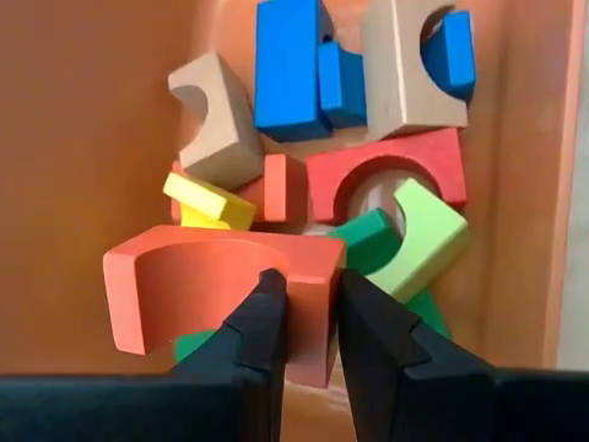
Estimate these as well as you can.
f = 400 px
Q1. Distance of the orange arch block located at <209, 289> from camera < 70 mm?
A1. no

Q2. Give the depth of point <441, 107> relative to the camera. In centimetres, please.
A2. Approximately 15.4 cm.

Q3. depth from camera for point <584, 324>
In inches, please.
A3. Estimated at 6.4 in.

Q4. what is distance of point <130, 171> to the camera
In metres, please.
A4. 0.202 m.

